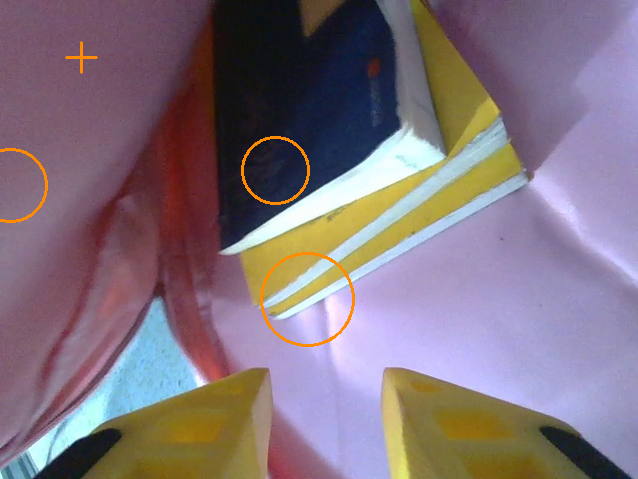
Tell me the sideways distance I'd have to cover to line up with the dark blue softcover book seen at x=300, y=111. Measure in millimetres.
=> 11 to the left
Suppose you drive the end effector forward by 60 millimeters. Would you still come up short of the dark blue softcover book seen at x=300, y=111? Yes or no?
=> Yes
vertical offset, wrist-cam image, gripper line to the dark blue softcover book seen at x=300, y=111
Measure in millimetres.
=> 48 up
